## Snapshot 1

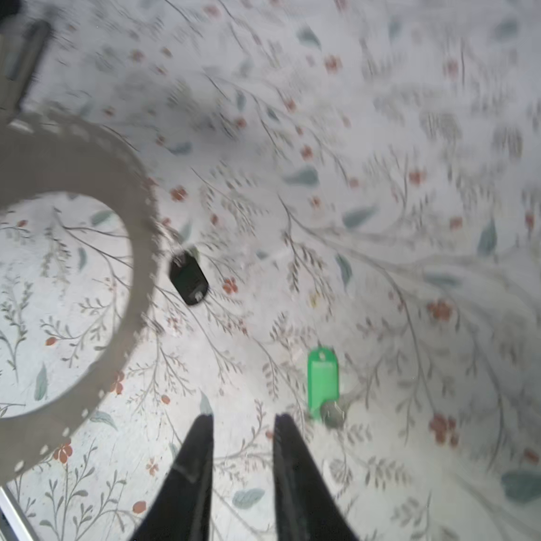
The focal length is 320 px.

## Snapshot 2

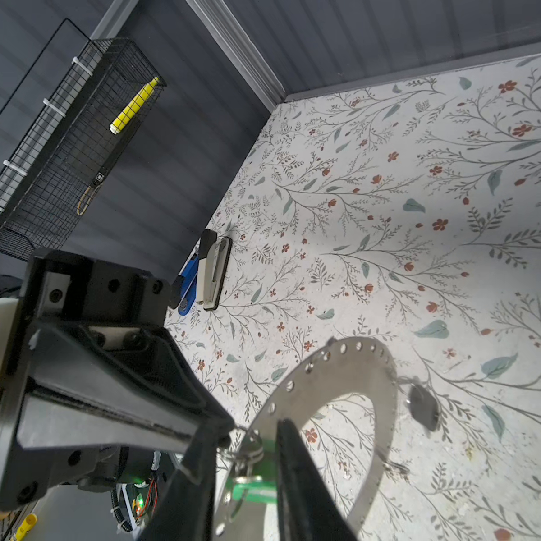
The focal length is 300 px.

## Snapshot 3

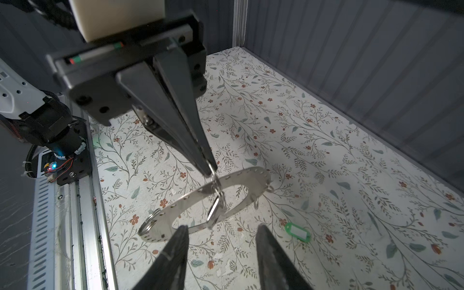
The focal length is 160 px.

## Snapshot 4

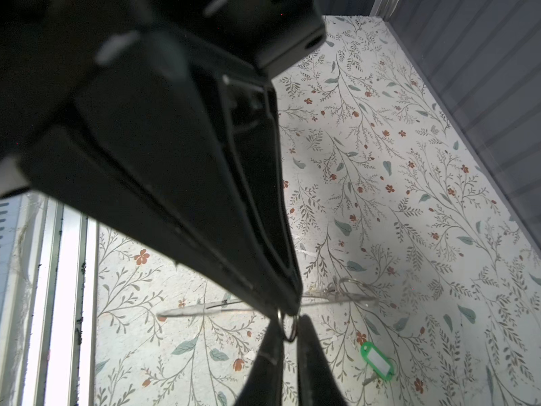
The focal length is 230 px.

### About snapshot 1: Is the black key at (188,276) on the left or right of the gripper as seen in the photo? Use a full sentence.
The black key at (188,276) lies to the gripper's left.

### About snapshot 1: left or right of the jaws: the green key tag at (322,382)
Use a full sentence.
Compared with the jaws, the green key tag at (322,382) is off to the right.

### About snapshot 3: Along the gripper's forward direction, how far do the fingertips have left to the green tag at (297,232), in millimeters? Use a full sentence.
Depth-wise, along the approach, the green tag at (297,232) lies in front of the fingers by 153 mm.

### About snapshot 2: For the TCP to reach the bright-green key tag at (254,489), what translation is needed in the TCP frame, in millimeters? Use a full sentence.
In gripper coordinates, the offset from the fingertips to the bright-green key tag at (254,489) is 3 mm right, 15 mm down and 6 mm back.

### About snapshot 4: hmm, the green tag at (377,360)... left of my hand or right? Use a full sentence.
Horizontally, the green tag at (377,360) is offset from the gripper to the right.

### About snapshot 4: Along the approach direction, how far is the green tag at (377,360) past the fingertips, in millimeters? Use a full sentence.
The remaining forward travel before the fingers are even with the green tag at (377,360) is 115 mm.

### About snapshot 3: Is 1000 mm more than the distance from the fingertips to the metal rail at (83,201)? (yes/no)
yes

